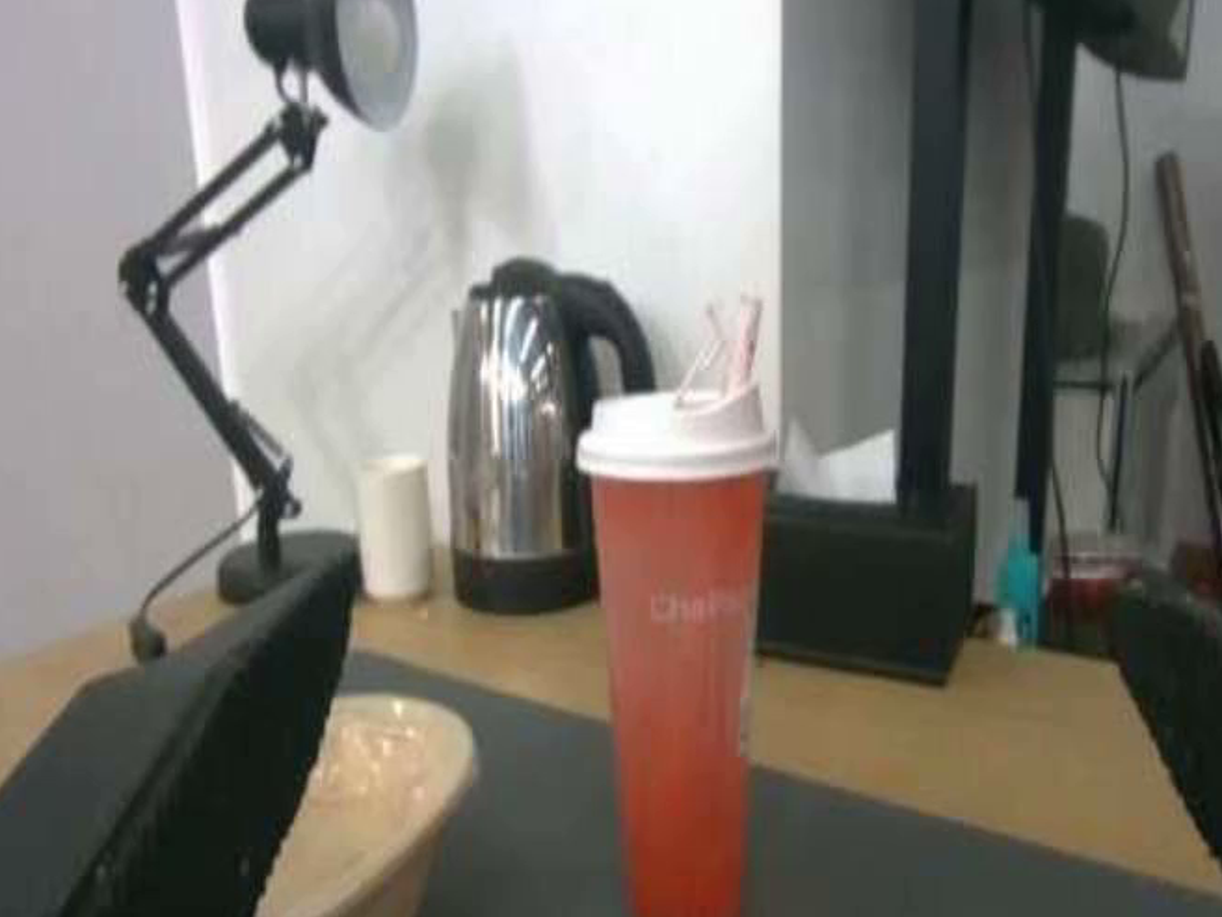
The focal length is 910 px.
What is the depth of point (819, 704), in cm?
65.6
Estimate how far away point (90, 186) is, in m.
1.124
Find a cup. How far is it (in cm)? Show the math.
Location: (387, 484)
Endpoints: (359, 529), (428, 525)
Apparent size = sqrt((428 - 359)**2 + (529 - 525)**2) = 69 px
Real size ~ 6.4 cm
Distance = focal length * real size / apparent size = 910 * 6.4 / 69 = 84.4 cm
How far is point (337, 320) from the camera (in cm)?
112.0
